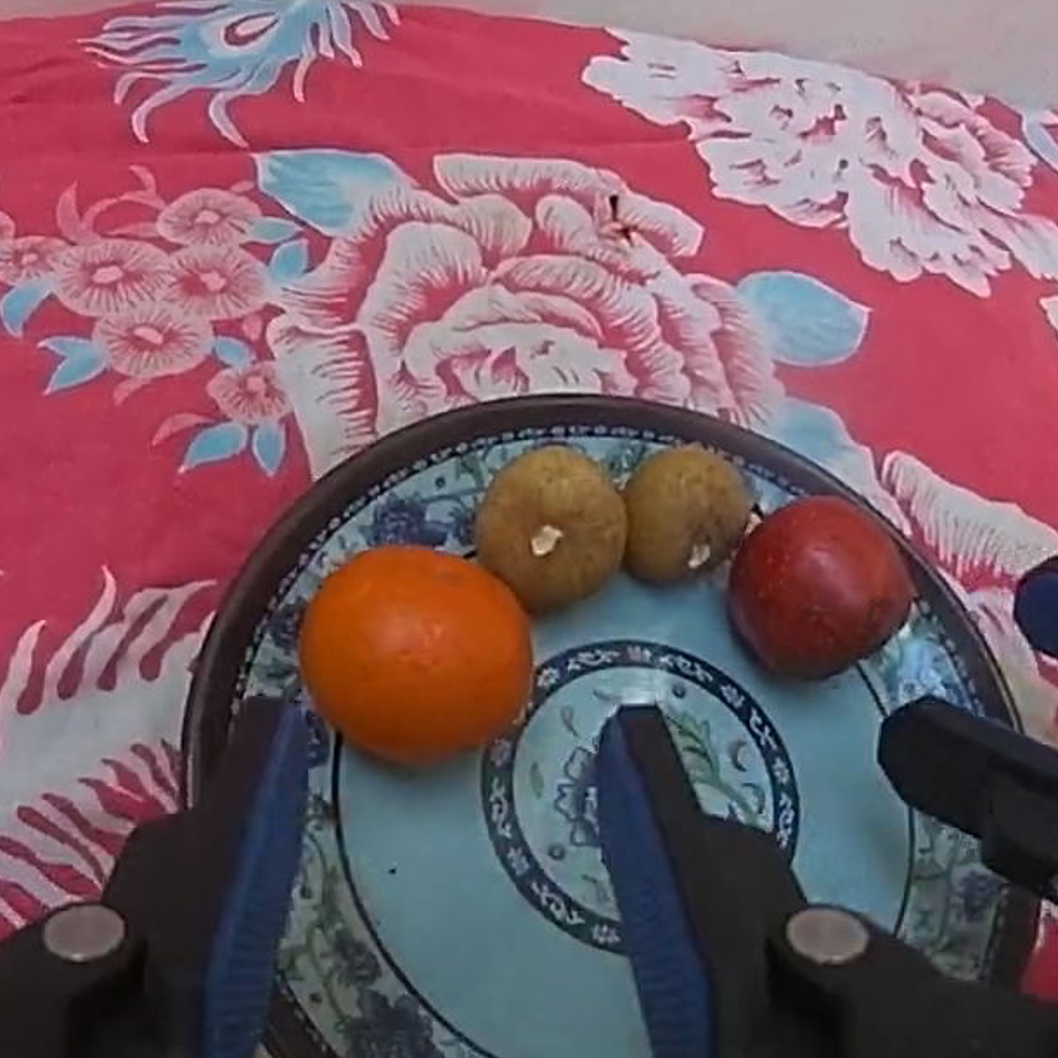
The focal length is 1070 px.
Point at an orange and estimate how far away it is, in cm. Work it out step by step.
Pixel: (416, 655)
Edge pixels: (299, 627), (529, 684)
Size in the image = √((529 − 299)² + (684 − 627)²) = 237 px
Real size ≈ 3.5 cm
Distance = focal length × real size ÷ size in the image = 1070 × 3.5 ÷ 237 = 15.8 cm
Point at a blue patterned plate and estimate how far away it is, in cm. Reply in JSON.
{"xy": [454, 991], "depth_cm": 14.3}
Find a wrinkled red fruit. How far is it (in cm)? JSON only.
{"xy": [819, 586], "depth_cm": 16.8}
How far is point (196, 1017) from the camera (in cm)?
7.3
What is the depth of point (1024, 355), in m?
0.267
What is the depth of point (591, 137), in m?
0.275
